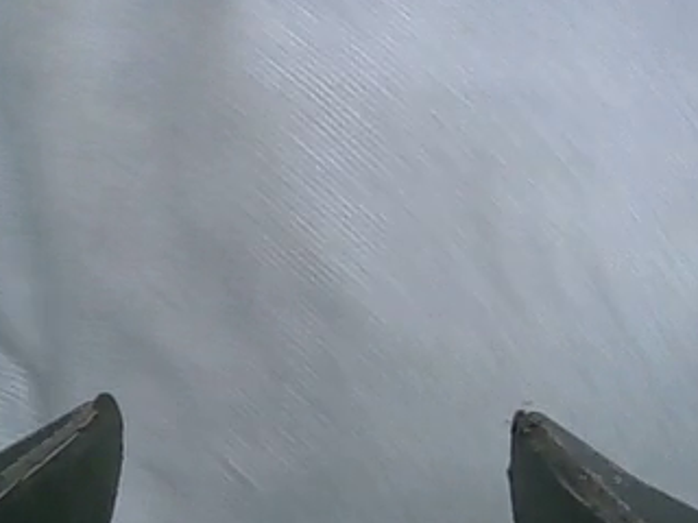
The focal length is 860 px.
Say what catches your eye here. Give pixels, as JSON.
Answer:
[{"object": "case", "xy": [352, 144]}]

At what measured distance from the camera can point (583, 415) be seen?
27.7 cm

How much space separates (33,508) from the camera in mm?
107

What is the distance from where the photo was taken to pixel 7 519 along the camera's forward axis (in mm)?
99

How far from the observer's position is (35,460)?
11.2 cm

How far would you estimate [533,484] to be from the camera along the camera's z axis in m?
0.130

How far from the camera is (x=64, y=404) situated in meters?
0.289

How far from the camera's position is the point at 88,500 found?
0.426ft

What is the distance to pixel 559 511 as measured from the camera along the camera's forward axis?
0.114m
